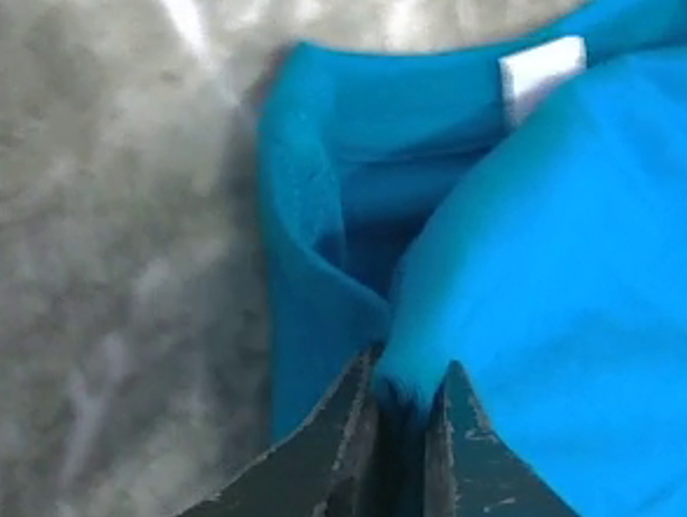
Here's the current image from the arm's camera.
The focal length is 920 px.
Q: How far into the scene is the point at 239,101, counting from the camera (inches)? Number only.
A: 7.0
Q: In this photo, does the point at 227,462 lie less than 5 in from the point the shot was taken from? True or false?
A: False
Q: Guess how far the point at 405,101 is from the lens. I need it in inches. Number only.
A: 7.7
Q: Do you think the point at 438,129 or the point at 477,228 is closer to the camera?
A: point at 477,228
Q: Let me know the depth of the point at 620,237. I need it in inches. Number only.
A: 8.5
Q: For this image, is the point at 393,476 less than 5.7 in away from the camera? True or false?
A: True
